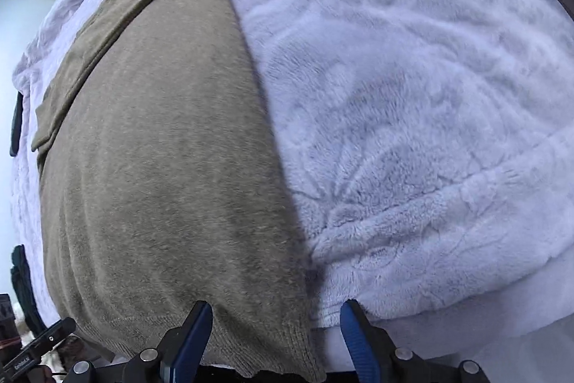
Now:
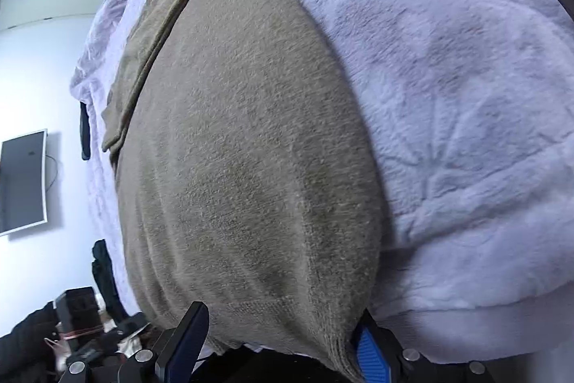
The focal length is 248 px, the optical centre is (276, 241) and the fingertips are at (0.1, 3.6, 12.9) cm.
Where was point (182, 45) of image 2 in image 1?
[127, 55]
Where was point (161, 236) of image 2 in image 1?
[84, 248]
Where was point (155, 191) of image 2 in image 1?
[80, 202]
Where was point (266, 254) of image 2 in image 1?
[181, 273]
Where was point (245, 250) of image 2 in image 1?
[163, 267]
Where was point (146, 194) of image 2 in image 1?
[72, 204]
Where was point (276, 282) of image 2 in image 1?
[189, 300]
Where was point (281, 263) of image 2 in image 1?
[195, 281]
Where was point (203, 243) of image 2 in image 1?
[124, 259]
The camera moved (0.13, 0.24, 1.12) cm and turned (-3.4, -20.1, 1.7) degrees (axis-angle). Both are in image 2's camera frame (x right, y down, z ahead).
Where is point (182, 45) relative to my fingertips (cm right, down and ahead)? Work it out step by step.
In image 1: (127, 55)
Lens distortion: too large to triangulate
Depth by eye ≈ 13.1 cm
Right of the camera ≈ -7.0 cm
Down from the camera ≈ -14.5 cm
Offset = (right, down, depth) − fingertips = (-7.0, -14.5, 13.1) − (0.1, 3.6, 12.9) = (-7.1, -18.1, 0.2) cm
Would the fingertips close on that exact spot? no
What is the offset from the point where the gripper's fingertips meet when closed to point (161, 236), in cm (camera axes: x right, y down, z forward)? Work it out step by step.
In image 1: (84, 248)
Lens distortion: too large to triangulate
Depth by eye ≈ 17.7 cm
Right of the camera ≈ -8.8 cm
Down from the camera ≈ -0.4 cm
Offset = (right, down, depth) − fingertips = (-8.8, -0.4, 17.7) − (0.1, 3.6, 12.9) = (-8.9, -4.0, 4.8) cm
Would the fingertips close on that exact spot? no
